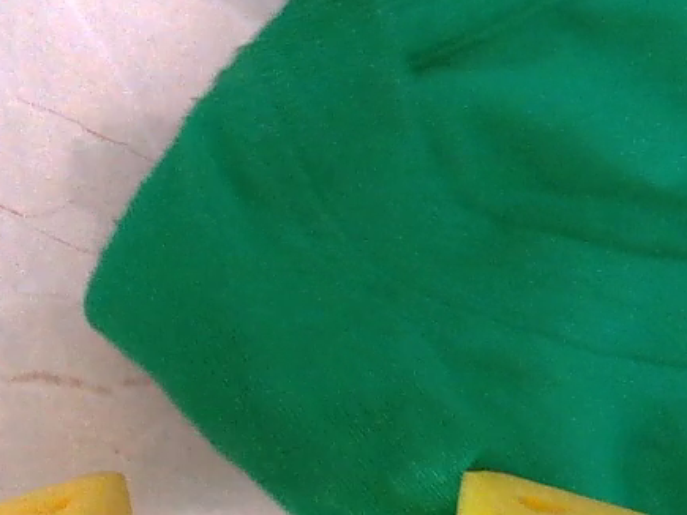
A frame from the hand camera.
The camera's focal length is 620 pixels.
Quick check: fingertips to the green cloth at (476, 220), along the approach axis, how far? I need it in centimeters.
2.9 centimeters
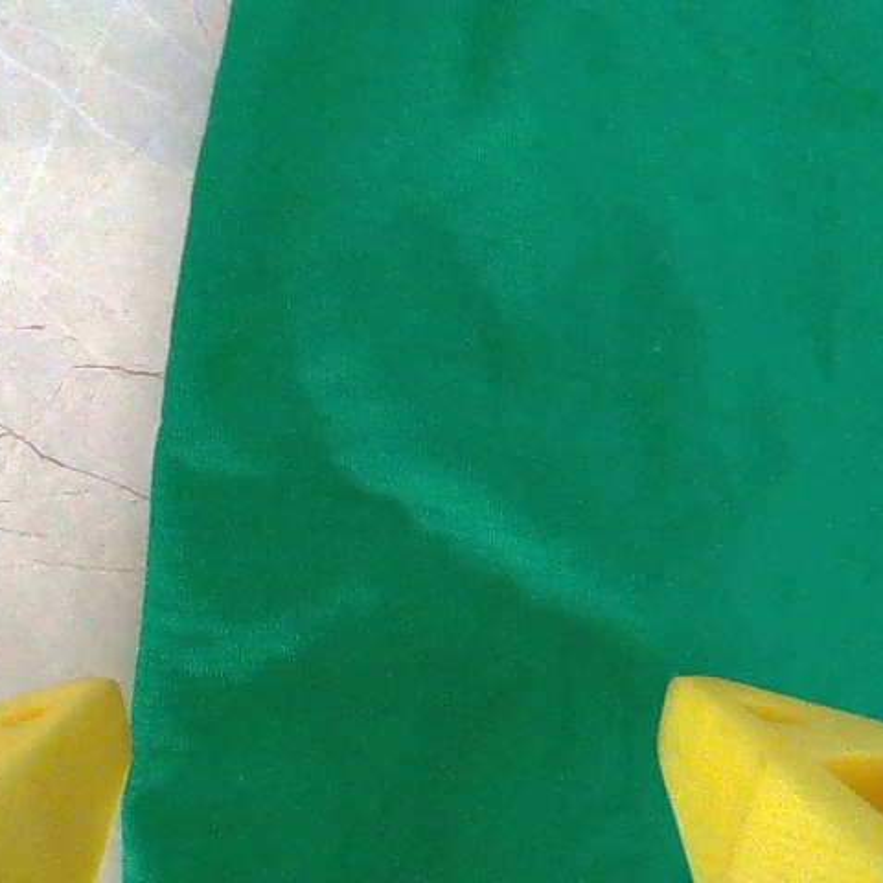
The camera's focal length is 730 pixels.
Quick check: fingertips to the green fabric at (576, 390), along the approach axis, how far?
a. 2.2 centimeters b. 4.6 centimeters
b
